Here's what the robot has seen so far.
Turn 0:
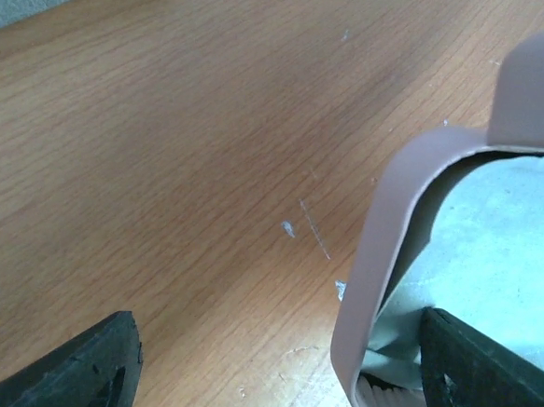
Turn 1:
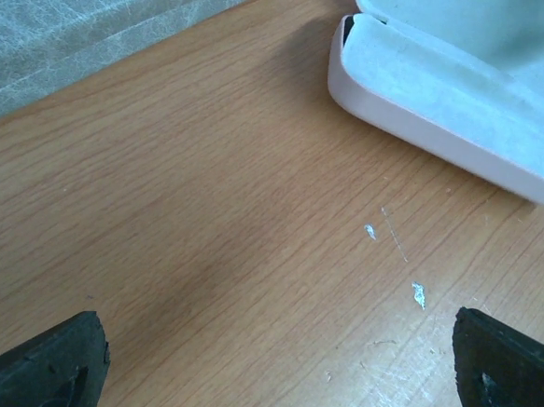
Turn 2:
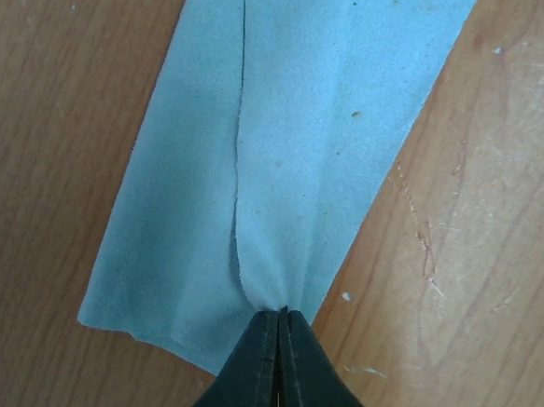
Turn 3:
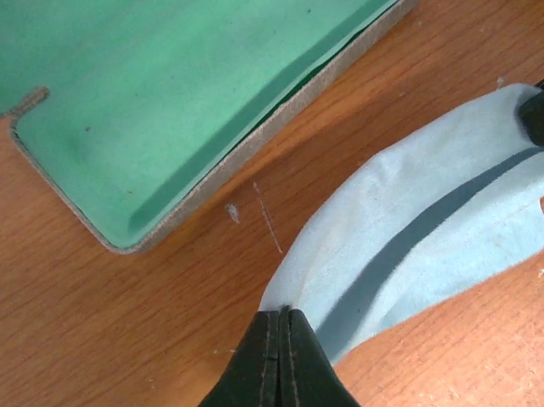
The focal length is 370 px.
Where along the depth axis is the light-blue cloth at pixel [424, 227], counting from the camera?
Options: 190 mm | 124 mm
124 mm
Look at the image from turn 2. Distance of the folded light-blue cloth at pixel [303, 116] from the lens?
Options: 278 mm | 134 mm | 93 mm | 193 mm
93 mm
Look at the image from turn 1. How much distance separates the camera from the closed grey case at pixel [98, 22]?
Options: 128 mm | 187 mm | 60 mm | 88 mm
128 mm
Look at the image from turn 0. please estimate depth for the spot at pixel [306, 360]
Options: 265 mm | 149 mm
149 mm
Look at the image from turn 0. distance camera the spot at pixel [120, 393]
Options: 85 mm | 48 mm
85 mm
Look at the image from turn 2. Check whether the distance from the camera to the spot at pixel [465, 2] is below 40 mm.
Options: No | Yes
No
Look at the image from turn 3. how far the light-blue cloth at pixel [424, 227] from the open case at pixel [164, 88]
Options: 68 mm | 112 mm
112 mm
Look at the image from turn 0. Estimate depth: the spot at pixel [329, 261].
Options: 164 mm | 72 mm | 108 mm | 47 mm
164 mm
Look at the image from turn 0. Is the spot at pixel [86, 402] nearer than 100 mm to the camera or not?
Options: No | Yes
Yes
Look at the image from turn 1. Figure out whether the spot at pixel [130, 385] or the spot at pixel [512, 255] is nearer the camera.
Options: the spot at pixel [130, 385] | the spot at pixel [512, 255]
the spot at pixel [130, 385]
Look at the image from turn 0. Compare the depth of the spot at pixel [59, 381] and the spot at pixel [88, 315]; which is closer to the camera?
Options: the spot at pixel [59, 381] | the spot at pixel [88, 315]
the spot at pixel [59, 381]
